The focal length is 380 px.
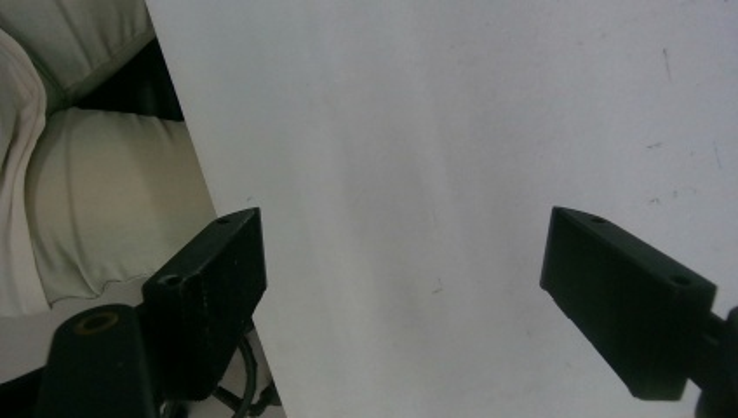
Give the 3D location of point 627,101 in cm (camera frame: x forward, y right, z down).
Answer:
(18.3, 12.6, -5.2)

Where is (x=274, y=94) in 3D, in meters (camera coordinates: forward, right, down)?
(0.190, -0.047, -0.057)

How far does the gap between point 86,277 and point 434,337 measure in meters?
0.306

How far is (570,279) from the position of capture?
9.0 cm

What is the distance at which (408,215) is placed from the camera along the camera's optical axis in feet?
0.632

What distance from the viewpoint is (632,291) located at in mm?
71

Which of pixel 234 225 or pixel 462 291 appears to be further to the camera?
pixel 462 291

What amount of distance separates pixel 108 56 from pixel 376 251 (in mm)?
357

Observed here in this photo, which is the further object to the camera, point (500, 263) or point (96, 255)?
point (96, 255)

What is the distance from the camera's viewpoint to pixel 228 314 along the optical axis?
0.080 metres

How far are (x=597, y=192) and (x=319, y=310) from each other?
0.154 meters

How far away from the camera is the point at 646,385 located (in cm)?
7.0

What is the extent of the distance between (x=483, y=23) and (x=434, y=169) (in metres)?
0.074

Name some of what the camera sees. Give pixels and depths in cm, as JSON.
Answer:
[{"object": "white cover", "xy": [453, 105], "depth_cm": 18.7}]

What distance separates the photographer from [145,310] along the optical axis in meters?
0.067

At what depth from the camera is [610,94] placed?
7.21 inches

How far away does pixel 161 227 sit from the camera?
1.079 ft

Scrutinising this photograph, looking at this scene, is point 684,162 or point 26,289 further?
point 26,289
